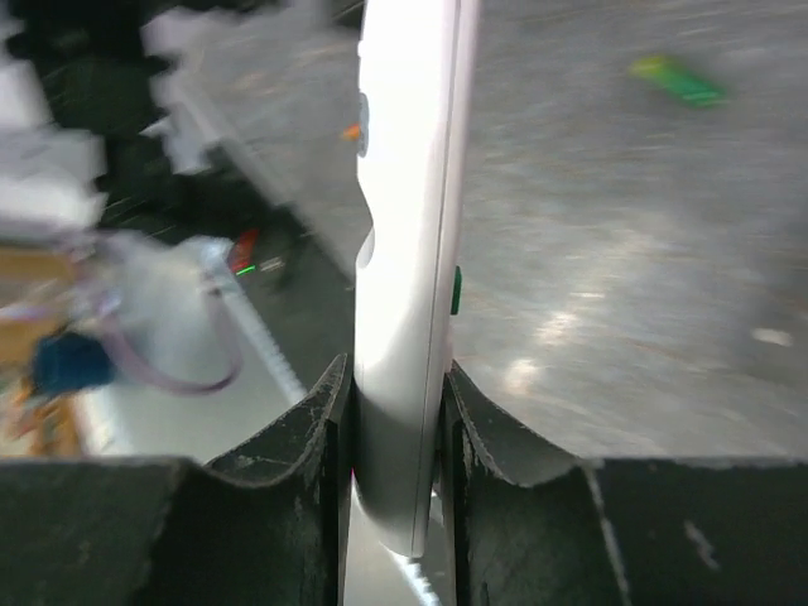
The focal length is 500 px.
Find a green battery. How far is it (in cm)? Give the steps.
Pixel: (660, 70)
Edge pixels: (639, 59), (717, 101)
Size in pixels = sqrt((717 - 639)**2 + (101 - 59)**2) = 89 px
Physical size ~ 4.5 cm
Depth = focal length * physical size / size in pixels = 500 * 4.5 / 89 = 25.3 cm
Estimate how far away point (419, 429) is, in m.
0.104
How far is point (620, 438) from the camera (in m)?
0.264
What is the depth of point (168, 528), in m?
0.033
